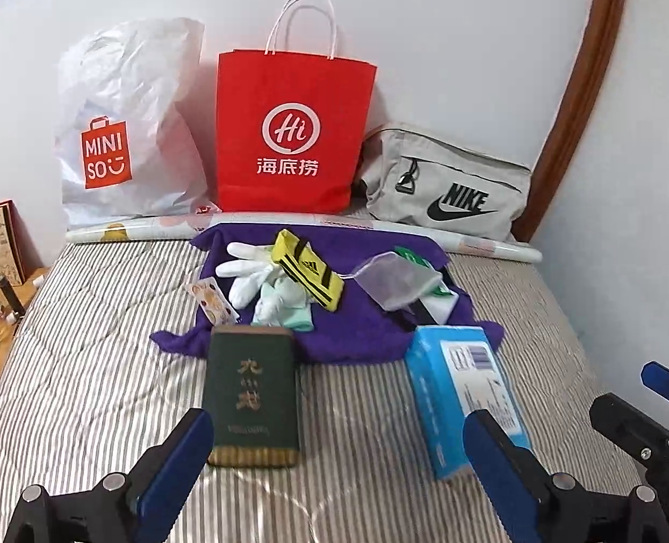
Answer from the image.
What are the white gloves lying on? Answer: The white gloves are lying on a purple cloth.
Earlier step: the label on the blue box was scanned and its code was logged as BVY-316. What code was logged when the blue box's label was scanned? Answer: The code logged for the blue box was BVY-316.
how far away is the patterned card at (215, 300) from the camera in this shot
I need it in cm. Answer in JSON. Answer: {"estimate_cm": 35.1}
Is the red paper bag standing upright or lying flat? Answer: The red paper bag is standing upright.
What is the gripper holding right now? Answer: Nothing
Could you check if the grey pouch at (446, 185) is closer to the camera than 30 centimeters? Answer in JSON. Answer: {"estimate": false}
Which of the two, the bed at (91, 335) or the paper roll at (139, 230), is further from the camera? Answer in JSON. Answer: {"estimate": "paper roll"}
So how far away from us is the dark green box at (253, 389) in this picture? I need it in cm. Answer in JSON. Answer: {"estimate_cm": 25.0}
